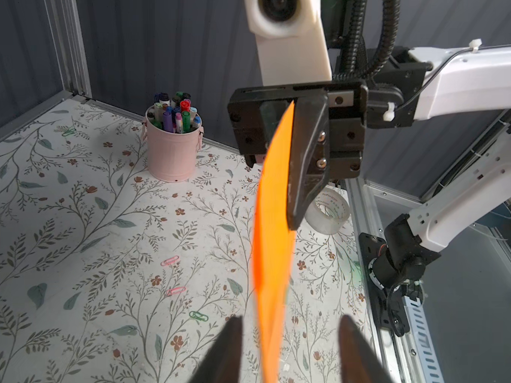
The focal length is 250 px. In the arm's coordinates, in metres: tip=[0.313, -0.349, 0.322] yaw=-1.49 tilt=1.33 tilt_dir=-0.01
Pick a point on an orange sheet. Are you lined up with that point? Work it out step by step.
Orange sheet: pixel (274, 239)
Going straight down, the gripper lands: below the image
Gap right in the image ≈ -0.011 m
Gap up in the image ≈ 0.022 m
Image right, in the arm's axes = (cos(yaw), sin(yaw)) = (cos(-1.49), sin(-1.49)) = (0.081, -0.997)
Image up, in the arm's axes = (-sin(yaw), cos(yaw)) = (0.997, 0.081)
Move = gap right × image right + gap up × image up = -0.011 × (0.081, -0.997) + 0.022 × (0.997, 0.081) = (0.021, 0.013) m
New position = tip + move = (0.313, -0.349) + (0.021, 0.013) = (0.334, -0.336) m
Distance to move = √(0.021² + 0.013²) = 0.025 m
Lined up (within 0.02 m)? 0.025 ≥ 0.02, so no
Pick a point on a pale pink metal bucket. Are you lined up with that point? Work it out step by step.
Pale pink metal bucket: pixel (174, 149)
Going straight down, the gripper lands: below the image
Gap right in the image ≈ -0.143 m
Gap up in the image ≈ 0.350 m
Image right, in the arm's axes = (cos(yaw), sin(yaw)) = (cos(-1.49), sin(-1.49)) = (0.081, -0.997)
Image up, in the arm's axes = (-sin(yaw), cos(yaw)) = (0.997, 0.081)
Move = gap right × image right + gap up × image up = -0.143 × (0.081, -0.997) + 0.350 × (0.997, 0.081) = (0.337, 0.171) m
New position = tip + move = (0.313, -0.349) + (0.337, 0.171) = (0.650, -0.178) m
Distance to move = √(0.337² + 0.171²) = 0.378 m
Lined up (within 0.02 m)? 0.378 ≥ 0.02, so no
